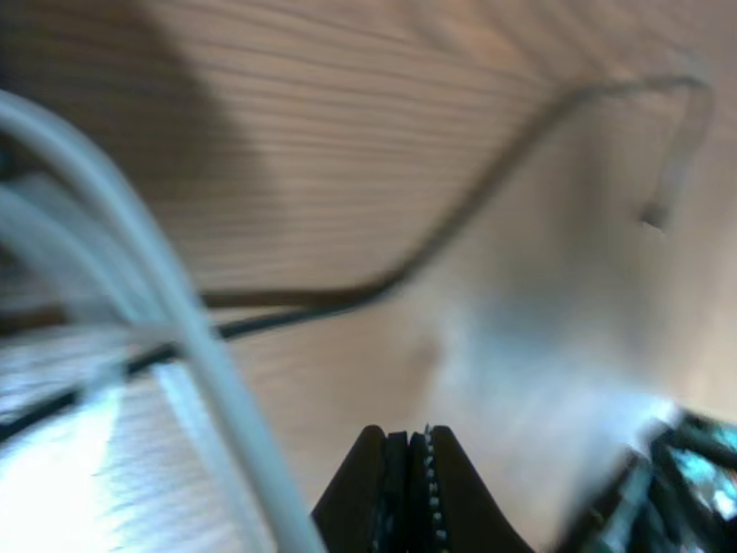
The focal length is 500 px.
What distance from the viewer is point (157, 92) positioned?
0.107 meters

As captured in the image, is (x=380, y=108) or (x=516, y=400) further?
(x=516, y=400)

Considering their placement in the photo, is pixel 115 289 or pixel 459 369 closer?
pixel 115 289

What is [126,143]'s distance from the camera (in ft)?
0.347

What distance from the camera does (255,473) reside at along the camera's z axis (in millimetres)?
157

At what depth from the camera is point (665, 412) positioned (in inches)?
30.24

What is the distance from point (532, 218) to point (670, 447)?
142 millimetres

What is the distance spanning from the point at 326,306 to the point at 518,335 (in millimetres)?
153

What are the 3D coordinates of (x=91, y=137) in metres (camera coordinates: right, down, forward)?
(-0.054, -0.027, 0.101)

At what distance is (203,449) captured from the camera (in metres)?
0.140

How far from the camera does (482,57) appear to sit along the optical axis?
0.185m

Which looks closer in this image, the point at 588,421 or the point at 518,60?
the point at 518,60

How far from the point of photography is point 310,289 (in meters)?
0.153

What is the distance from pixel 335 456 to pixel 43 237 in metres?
0.122

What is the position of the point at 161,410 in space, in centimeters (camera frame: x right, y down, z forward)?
(-5.1, 3.3, 12.8)

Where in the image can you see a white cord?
[175, 300]

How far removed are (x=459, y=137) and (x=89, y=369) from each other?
0.141m

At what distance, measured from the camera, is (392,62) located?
0.153 meters
